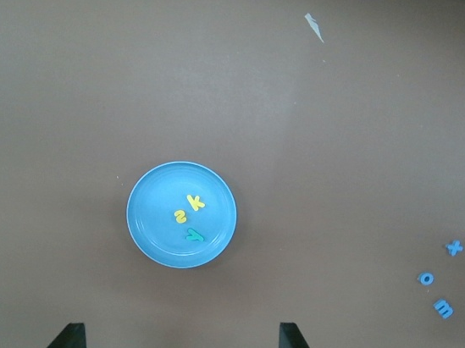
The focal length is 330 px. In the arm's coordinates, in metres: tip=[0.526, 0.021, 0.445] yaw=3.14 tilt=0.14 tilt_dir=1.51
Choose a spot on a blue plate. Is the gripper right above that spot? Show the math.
Blue plate: pixel (181, 212)
Spot straight below the gripper: (200, 186)
Offset right in the picture ≈ -0.036 m
Offset up in the picture ≈ -0.049 m
Picture right, in the arm's axes = (cos(yaw), sin(yaw)) = (cos(3.14), sin(3.14)) = (-1.000, 0.002)
Picture up, in the arm's axes = (-sin(yaw), cos(yaw)) = (-0.002, -1.000)
Move = offset right · picture right + offset up · picture up = -0.036 · (-1.000, 0.002) + (-0.049) · (-0.002, -1.000) = (0.036, 0.049) m
Target = tip + move = (0.526, 0.021) + (0.036, 0.049) = (0.562, 0.070) m
Length of the move = √(0.036² + 0.049²) = 0.061 m
Lined up (within 0.02 m)? 0.061 ≥ 0.02, so no
